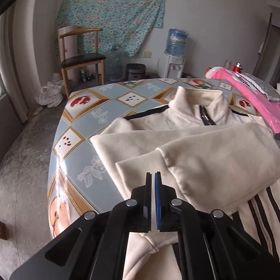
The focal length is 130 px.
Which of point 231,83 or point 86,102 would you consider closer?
point 86,102

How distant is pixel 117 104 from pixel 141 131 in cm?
13.7

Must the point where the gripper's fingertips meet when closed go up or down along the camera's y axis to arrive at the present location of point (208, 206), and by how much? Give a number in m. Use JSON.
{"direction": "down", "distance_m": 0.052}

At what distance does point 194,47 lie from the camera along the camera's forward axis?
149.1 cm

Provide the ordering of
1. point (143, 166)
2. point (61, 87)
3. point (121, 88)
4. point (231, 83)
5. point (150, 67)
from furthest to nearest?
1. point (150, 67)
2. point (61, 87)
3. point (231, 83)
4. point (121, 88)
5. point (143, 166)

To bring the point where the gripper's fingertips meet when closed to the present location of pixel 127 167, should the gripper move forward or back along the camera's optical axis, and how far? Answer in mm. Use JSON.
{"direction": "forward", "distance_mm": 49}

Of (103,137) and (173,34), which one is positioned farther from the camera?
(173,34)

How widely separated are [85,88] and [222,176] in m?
1.58

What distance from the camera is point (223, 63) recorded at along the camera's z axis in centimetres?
167.7

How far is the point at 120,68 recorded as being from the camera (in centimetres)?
147.1

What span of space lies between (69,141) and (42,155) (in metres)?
0.75

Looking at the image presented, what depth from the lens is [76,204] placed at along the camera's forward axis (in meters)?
0.16

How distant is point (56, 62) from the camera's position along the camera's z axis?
1201 mm

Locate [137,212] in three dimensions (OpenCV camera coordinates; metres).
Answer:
(-0.002, 0.045, 0.074)

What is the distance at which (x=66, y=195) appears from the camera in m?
0.17

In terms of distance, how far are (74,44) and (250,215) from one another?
1.87m

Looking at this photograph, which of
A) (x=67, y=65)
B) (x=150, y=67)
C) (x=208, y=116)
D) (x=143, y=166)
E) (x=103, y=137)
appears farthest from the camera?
(x=150, y=67)

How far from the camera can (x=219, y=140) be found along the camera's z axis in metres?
0.24

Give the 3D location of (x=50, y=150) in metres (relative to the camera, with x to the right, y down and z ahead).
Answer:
(-0.641, 0.063, 0.785)

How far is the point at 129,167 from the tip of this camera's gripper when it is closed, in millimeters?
56

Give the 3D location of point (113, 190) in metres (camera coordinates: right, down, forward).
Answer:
(-0.039, 0.073, 0.180)

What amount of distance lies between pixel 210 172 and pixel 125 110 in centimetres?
23.2

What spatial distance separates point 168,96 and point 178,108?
0.348 feet

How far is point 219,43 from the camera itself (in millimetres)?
1404

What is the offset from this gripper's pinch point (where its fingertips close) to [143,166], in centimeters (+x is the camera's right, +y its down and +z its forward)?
(-0.5, -0.2, 5.3)

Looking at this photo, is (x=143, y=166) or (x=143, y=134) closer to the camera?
(x=143, y=166)

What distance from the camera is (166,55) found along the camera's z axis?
146.9cm
